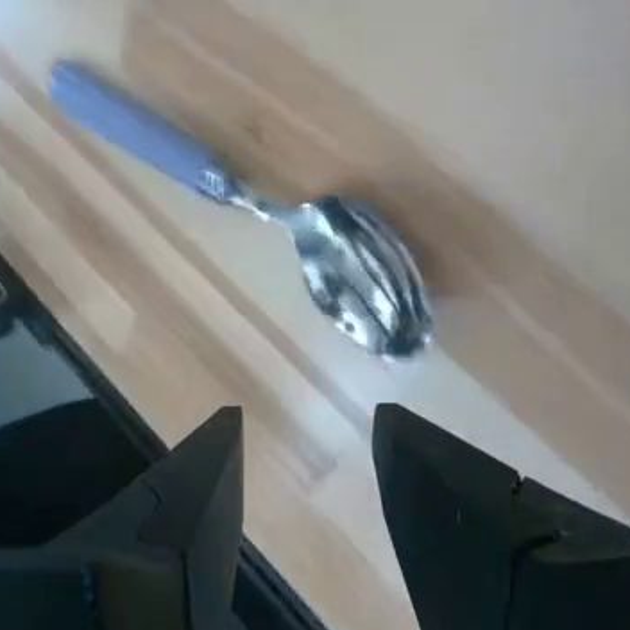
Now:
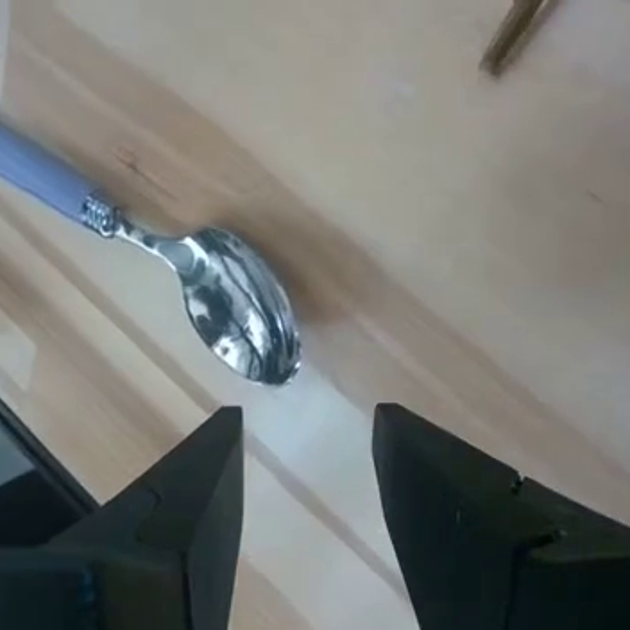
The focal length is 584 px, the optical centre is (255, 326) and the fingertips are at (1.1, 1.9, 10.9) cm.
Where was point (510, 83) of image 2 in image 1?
out of view
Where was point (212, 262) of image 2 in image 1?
[335, 234]
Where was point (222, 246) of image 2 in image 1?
[348, 216]
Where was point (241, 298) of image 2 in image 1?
[367, 273]
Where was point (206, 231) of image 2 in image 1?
[332, 202]
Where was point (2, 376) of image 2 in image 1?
[97, 342]
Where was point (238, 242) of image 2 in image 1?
[365, 212]
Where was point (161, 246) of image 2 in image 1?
[280, 214]
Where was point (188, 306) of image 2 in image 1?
[308, 280]
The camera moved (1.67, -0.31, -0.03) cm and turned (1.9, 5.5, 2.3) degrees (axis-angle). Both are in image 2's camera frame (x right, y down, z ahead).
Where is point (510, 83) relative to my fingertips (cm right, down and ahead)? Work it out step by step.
Same point in image 1: out of view, so can't triangulate
Depth by eye ≈ 10.2 cm
Right of the camera = (x − centre x) × depth / focal length = (510 − 255) × 10.2 / 584 = 4.5 cm
Down from the camera = (y − centre y) × depth / focal length = (83 − 326) × 10.2 / 584 = -4.2 cm
From the fingertips = (right, down, depth) − fingertips = (4.5, -4.2, 10.2) − (1.1, 1.9, 10.9) = (3.4, -6.1, -0.7) cm
Between the fingers? no
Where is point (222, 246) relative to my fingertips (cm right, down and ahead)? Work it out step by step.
Same point in image 1: (348, 216)
Lens distortion: small
With the camera's turn undone = (348, 216) rotated by (-1.9, -5.5, -2.3) degrees = (287, 234)
Shift in x = 287 − 222 = 65 px
Pixels from centre = 287 − 255 = 32 px
Depth = (focal length × move right − pixels from centre × move ahead) / shift = (584 × 1.67 − 32 × (-0.03)) / 65 = (975.28 − (-0.96)) / 65 = 976.24 / 65 = 15.0 cm
Right of the camera = (x − centre x) × depth / focal length = (222 − 255) × 15.0 / 584 = -0.8 cm
Down from the camera = (y − centre y) × depth / focal length = (246 − 326) × 15.0 / 584 = -2.1 cm
From the fingertips = (right, down, depth) − fingertips = (-0.8, -2.1, 15.0) − (1.1, 1.9, 10.9) = (-1.9, -4.0, 4.1) cm
Between the fingers? no
